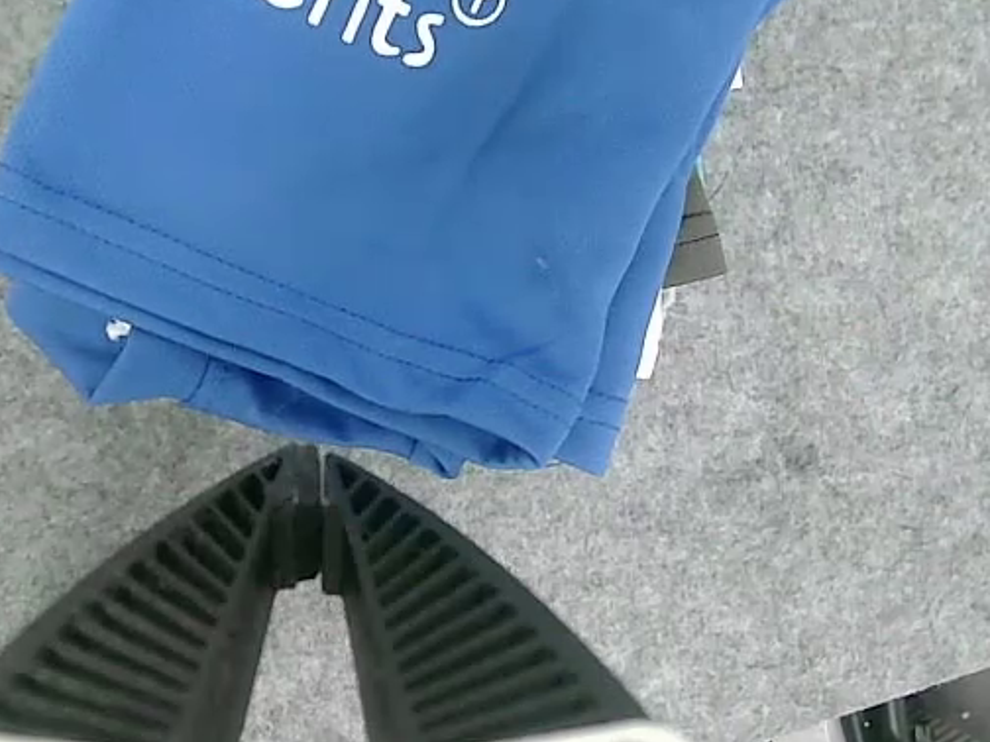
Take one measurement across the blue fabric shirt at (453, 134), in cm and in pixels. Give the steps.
Physical size ≈ 15.0 cm
Edge pixels: (48, 50), (685, 183)
Size in the image = sqrt((685 - 48)^2 + (183 - 50)^2) = 651 px
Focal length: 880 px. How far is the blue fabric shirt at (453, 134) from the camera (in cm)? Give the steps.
Depth = focal length * physical size / size in the image = 880 * 15.0 / 651 = 20.3 cm
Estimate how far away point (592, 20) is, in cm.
20.6
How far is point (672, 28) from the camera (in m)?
0.204
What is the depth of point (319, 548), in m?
0.127
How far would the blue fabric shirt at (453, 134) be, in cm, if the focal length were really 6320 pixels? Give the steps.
Depth = focal length * physical size / size in the image = 6320 * 15.0 / 651 = 145.6 cm
